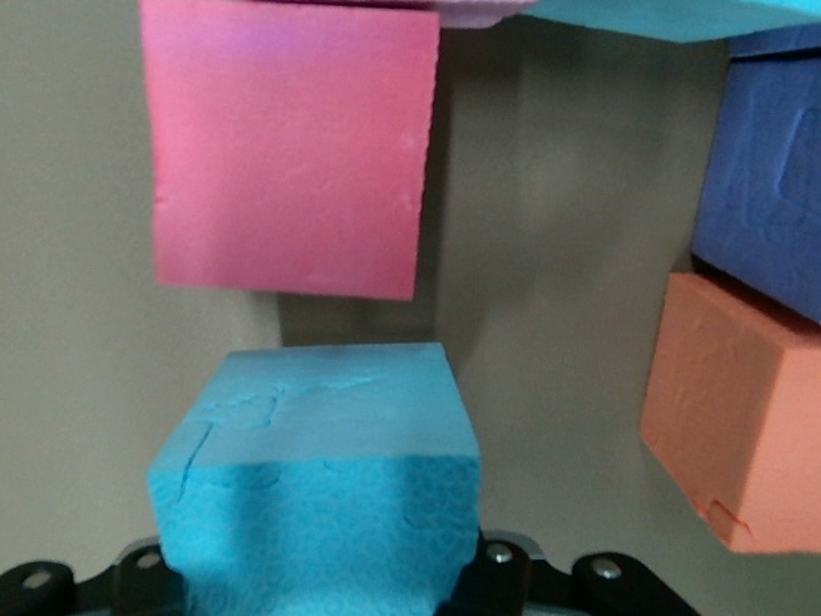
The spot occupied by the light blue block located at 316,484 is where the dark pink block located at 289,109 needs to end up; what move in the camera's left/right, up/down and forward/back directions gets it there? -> Right by 0.3 inches / down by 2.8 inches / back by 0.6 inches
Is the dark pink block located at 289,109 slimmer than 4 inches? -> Yes
